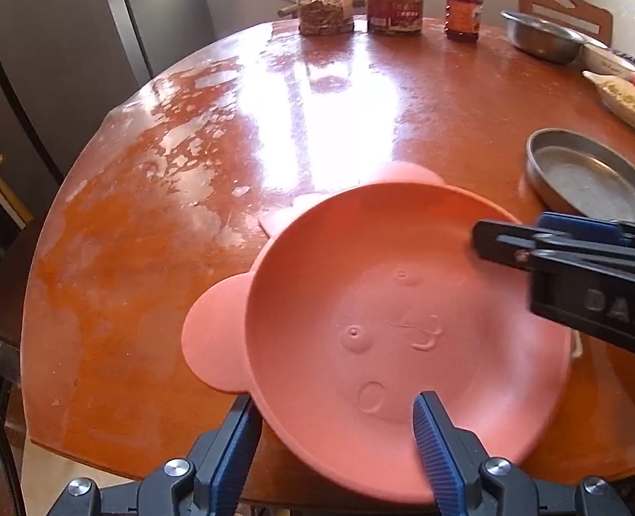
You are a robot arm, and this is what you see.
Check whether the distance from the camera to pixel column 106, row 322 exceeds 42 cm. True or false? False
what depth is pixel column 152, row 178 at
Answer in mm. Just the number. 282
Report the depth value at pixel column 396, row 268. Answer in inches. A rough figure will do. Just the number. 7
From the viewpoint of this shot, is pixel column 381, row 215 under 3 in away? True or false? False
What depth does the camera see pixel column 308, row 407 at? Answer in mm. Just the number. 117
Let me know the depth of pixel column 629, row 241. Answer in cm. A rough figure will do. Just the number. 12
